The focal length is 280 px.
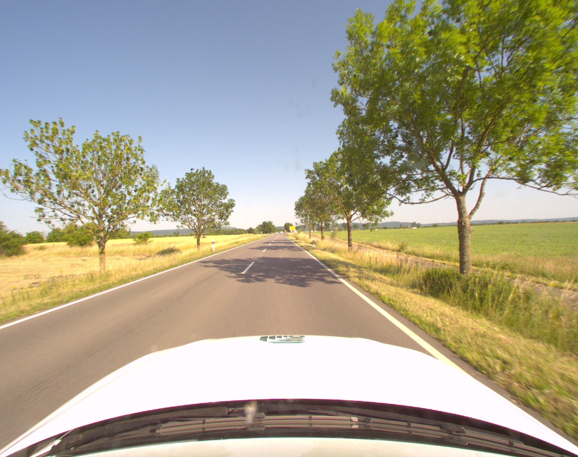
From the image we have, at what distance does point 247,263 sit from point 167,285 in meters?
5.60

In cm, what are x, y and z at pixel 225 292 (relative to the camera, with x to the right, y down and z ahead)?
(-161, 161, 694)

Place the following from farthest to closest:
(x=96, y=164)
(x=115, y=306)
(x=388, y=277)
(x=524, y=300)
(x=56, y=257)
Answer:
(x=56, y=257)
(x=96, y=164)
(x=388, y=277)
(x=524, y=300)
(x=115, y=306)

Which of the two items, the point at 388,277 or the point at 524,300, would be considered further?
the point at 388,277

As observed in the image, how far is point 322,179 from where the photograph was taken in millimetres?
20718

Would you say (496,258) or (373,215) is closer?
(496,258)

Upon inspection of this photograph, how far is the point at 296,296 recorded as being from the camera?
6615 millimetres

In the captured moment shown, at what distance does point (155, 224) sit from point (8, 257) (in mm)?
43936

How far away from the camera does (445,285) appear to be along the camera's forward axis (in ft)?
25.2

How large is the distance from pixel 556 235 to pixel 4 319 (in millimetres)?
52424

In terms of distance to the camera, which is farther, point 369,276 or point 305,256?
point 305,256

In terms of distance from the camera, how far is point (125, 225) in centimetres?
1272

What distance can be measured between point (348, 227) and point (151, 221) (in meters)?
14.5

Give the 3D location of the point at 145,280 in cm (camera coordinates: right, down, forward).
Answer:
(-479, 171, 901)

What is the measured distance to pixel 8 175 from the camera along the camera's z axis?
33.5ft

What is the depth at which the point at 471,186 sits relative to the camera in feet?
25.5

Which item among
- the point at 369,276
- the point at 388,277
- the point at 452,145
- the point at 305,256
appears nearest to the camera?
the point at 452,145

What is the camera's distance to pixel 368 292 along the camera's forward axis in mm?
6891

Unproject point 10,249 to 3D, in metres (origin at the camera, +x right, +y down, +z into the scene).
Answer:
(-40.65, 3.07, 38.82)

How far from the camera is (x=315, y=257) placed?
1651 cm

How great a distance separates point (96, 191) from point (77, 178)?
1759mm

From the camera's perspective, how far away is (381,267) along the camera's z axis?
1310cm

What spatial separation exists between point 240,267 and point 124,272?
211 inches
